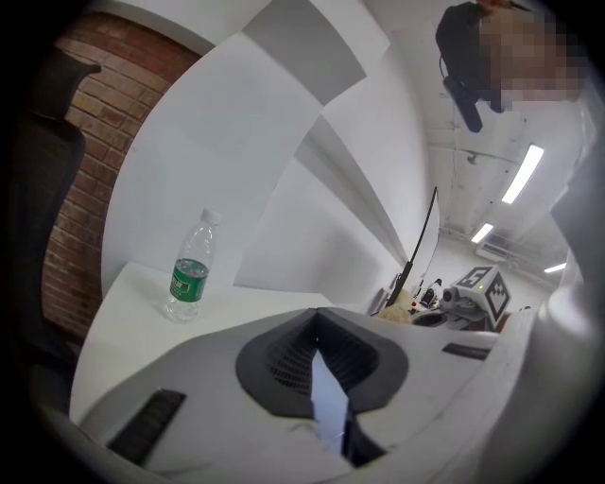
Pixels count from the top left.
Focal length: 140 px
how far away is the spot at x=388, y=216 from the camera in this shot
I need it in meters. roughly 1.174 m
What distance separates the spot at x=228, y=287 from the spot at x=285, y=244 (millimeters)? roughly 407 mm
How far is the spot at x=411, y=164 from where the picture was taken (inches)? roughly 49.3 in
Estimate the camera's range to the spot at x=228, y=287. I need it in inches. roughly 16.4 in
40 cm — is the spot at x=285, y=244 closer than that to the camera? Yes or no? no
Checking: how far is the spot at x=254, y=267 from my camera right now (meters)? roughly 0.700 m
